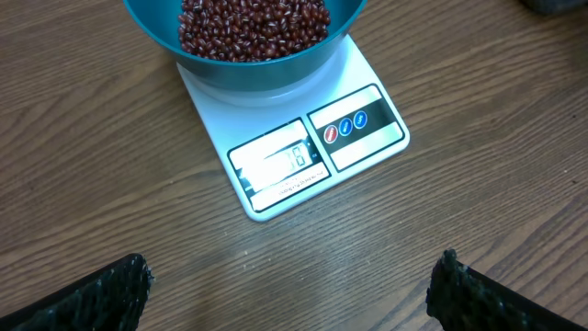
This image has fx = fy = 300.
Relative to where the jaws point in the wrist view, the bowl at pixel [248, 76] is 4 centimetres up.
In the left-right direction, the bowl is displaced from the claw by 3 centimetres to the left.
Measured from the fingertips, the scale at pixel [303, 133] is 16 centimetres away.
